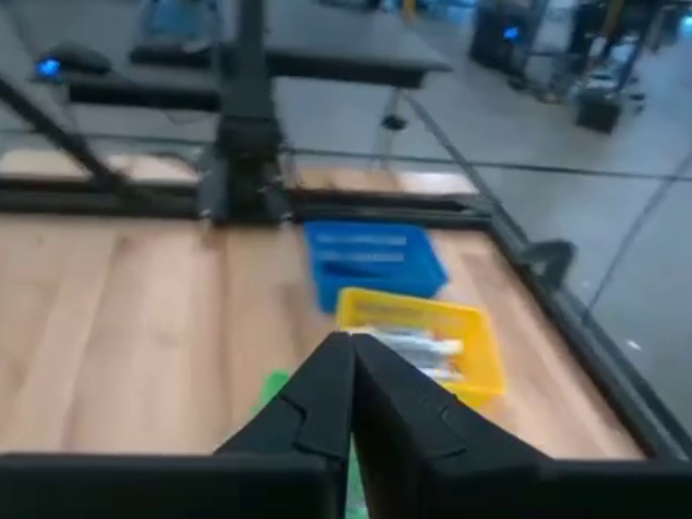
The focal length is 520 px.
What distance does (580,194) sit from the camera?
3095 millimetres

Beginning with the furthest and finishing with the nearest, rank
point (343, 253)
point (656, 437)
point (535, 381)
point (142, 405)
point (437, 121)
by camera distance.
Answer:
point (437, 121)
point (343, 253)
point (535, 381)
point (656, 437)
point (142, 405)

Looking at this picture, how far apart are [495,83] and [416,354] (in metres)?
4.720

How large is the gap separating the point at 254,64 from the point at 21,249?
358 mm

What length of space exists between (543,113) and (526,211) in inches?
70.03

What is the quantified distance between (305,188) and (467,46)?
16.492 ft

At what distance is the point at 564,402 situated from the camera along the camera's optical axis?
1.789 feet

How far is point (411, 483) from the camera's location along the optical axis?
0.064 metres

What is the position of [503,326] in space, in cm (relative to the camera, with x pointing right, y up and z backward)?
(18.8, -8.0, -62.9)

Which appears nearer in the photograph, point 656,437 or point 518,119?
point 656,437

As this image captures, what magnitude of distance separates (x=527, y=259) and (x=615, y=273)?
6.467ft

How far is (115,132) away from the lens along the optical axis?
3.011ft

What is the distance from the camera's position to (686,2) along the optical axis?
467.6cm

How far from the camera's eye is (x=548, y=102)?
445.6cm

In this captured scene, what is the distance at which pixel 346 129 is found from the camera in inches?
125.57

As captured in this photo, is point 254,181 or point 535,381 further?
point 254,181

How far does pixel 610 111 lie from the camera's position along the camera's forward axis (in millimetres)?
4067

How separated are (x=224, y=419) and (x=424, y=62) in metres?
0.819

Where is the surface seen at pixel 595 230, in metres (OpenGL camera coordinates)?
(1.292, 0.148, -2.756)

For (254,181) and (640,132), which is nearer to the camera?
(254,181)

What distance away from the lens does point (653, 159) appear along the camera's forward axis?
12.169 feet

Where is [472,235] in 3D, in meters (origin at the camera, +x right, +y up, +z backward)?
(0.187, 0.036, -0.786)

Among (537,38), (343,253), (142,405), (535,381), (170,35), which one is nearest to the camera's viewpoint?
(142,405)
